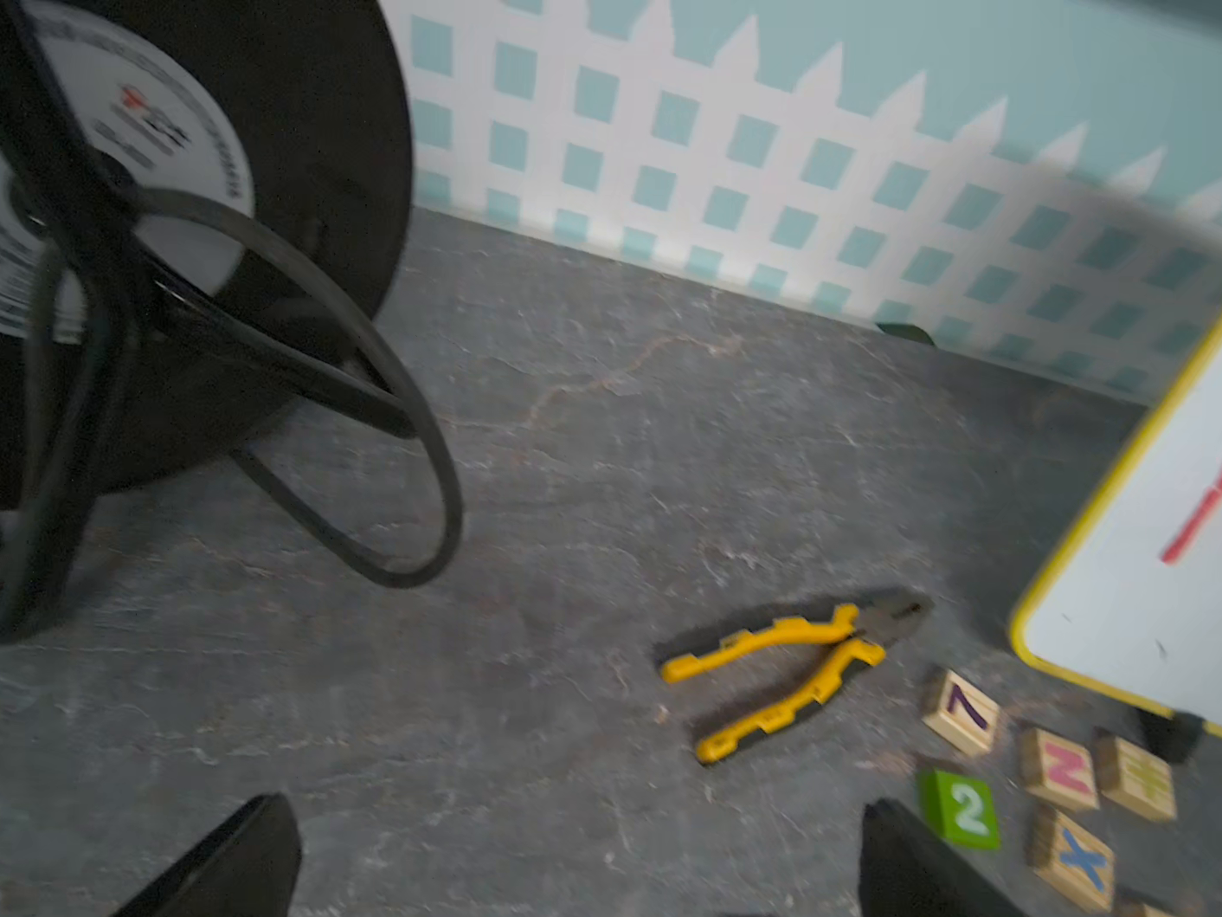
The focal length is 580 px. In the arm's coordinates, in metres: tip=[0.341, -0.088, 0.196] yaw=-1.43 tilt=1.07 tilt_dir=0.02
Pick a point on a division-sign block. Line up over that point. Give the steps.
Division-sign block: pixel (1058, 777)
Where the gripper would land: (487, 884)
Error right in the picture ≈ 0.297 m
Error up in the picture ≈ 0.044 m
Picture right, in the arm's axes = (cos(yaw), sin(yaw)) = (cos(-1.43), sin(-1.43)) = (0.140, -0.990)
Picture up, in the arm's axes = (-sin(yaw), cos(yaw)) = (0.990, 0.140)
Move = error right · picture right + error up · picture up = 0.297 · (0.140, -0.990) + 0.044 · (0.990, 0.140) = (0.085, -0.288) m
Target = tip + move = (0.341, -0.088) + (0.085, -0.288) = (0.426, -0.376) m
Length of the move = √(0.085² + (-0.288)²) = 0.300 m
Lined up already (within 0.02 m)? 0.300 ≥ 0.02, so no
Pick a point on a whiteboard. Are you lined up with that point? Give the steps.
Whiteboard: pixel (1208, 600)
Where the gripper would land: (487, 884)
Error right in the picture ≈ 0.360 m
Error up in the picture ≈ 0.115 m
Picture right, in the arm's axes = (cos(yaw), sin(yaw)) = (cos(-1.43), sin(-1.43)) = (0.140, -0.990)
Picture up, in the arm's axes = (-sin(yaw), cos(yaw)) = (0.990, 0.140)
Move = error right · picture right + error up · picture up = 0.360 · (0.140, -0.990) + 0.115 · (0.990, 0.140) = (0.164, -0.340) m
Target = tip + move = (0.341, -0.088) + (0.164, -0.340) = (0.505, -0.428) m
Length of the move = √(0.164² + (-0.340)²) = 0.377 m
Lined up (within 0.02 m)? 0.377 ≥ 0.02, so no
